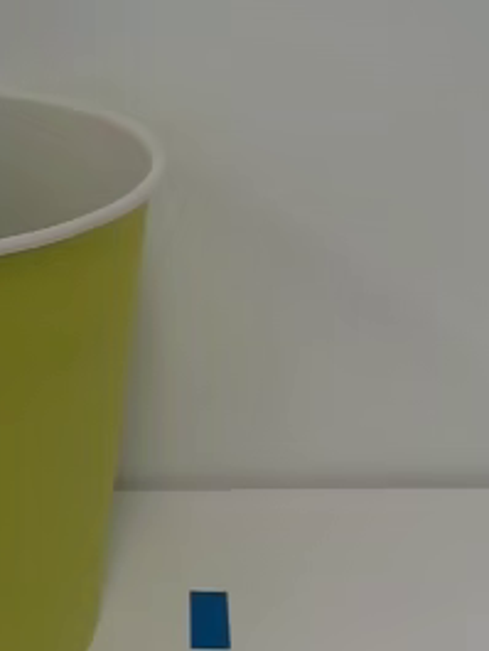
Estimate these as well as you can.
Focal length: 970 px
From where the picture was taken, the spot at pixel (480, 377) is about 0.55 metres away.
The distance between the camera and the spot at pixel (485, 15) comes out to 0.45 metres.
The real-world distance between the spot at pixel (367, 585) and the spot at pixel (485, 15) is approximately 0.29 metres.
Between the spot at pixel (187, 558) and the spot at pixel (18, 445), the distance is 0.20 metres.
Taking the spot at pixel (18, 445) as the reference, the spot at pixel (391, 526) is farther away by 0.21 metres.
